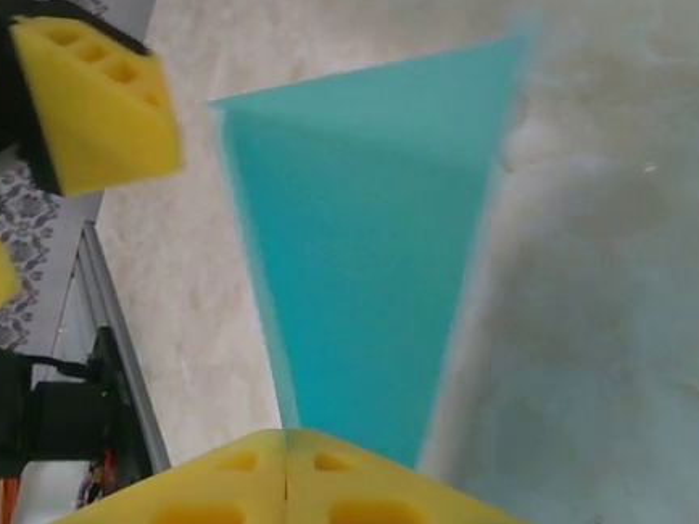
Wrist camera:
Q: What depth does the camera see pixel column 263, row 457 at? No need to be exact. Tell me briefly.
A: Depth: 8cm.
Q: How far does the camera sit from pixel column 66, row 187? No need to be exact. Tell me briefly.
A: Looks like 18cm.
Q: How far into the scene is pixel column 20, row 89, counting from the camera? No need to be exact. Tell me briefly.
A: Around 17cm.
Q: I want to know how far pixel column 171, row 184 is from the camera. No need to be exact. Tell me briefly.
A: Looks like 48cm.
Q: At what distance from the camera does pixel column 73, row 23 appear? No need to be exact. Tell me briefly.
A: Roughly 17cm from the viewpoint.
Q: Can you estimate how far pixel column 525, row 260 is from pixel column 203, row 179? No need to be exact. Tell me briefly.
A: Somewhere around 28cm.
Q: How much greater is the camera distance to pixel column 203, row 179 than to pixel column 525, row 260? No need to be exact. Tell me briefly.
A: Pixel column 203, row 179 is farther by 23cm.
